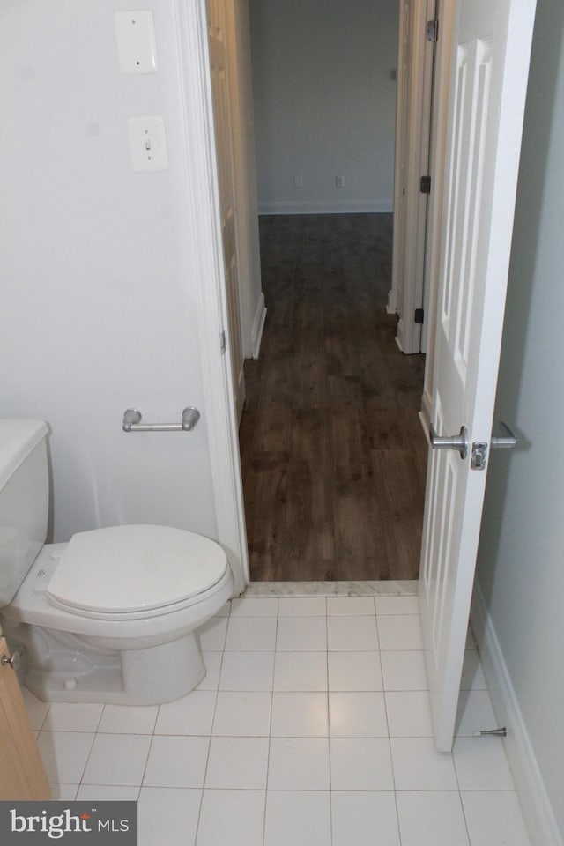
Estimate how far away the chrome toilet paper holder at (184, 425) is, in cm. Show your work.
Endpoints: (122, 421), (199, 419)
True span ≈ 20.8 cm
Apparent span = √((199 − 122)² + (421 − 419)²) = 77 px
Focal length ≈ 720 px
Depth = focal length × true span / apparent span = 720 × 20.8 / 77 = 194.5 cm
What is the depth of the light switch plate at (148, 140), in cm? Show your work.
Endpoints: (145, 116), (151, 172)
True span ≈ 13.1 cm
Apparent span = √((151 − 145)² + (172 − 116)²) = 56 px
Depth = focal length × true span / apparent span = 720 × 13.1 / 56 = 168.4 cm
